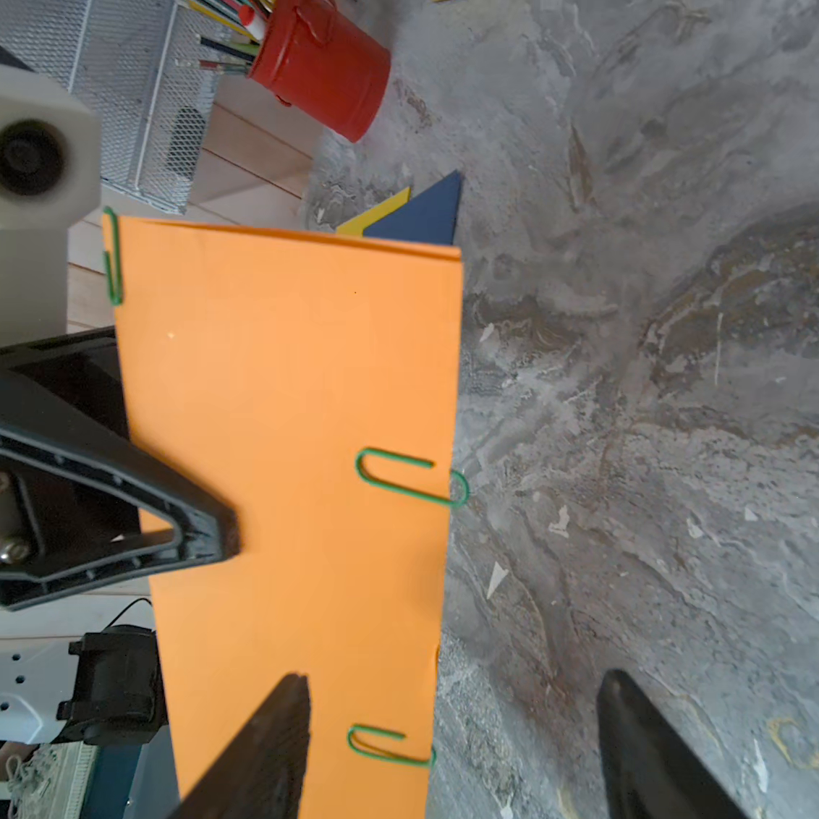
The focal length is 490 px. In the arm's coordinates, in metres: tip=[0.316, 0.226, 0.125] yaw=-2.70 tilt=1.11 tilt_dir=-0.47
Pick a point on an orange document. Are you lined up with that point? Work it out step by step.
Orange document: pixel (289, 341)
Where the gripper would land, going straight down: (724, 662)
Error right in the picture ≈ -0.019 m
Error up in the picture ≈ 0.069 m
Picture right, in the arm's axes = (cos(yaw), sin(yaw)) = (cos(-2.70), sin(-2.70)) = (-0.904, -0.427)
Picture up, in the arm's axes = (-sin(yaw), cos(yaw)) = (0.427, -0.904)
Move = error right × picture right + error up × picture up = -0.019 × (-0.904, -0.427) + 0.069 × (0.427, -0.904) = (0.047, -0.054) m
Target = tip + move = (0.316, 0.226) + (0.047, -0.054) = (0.363, 0.172) m
Length of the move = √(0.047² + (-0.054)²) = 0.072 m
Lined up (within 0.02 m)? 0.072 ≥ 0.02, so no
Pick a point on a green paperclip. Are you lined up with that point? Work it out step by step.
Green paperclip: pixel (405, 459)
Where the gripper would land, going straight down: (724, 662)
Error right in the picture ≈ -0.011 m
Error up in the picture ≈ 0.046 m
Picture right, in the arm's axes = (cos(yaw), sin(yaw)) = (cos(-2.70), sin(-2.70)) = (-0.904, -0.427)
Picture up, in the arm's axes = (-sin(yaw), cos(yaw)) = (0.427, -0.904)
Move = error right × picture right + error up × picture up = -0.011 × (-0.904, -0.427) + 0.046 × (0.427, -0.904) = (0.030, -0.037) m
Target = tip + move = (0.316, 0.226) + (0.030, -0.037) = (0.346, 0.189) m
Length of the move = √(0.030² + (-0.037)²) = 0.048 m
Lined up (within 0.02 m)? 0.048 ≥ 0.02, so no
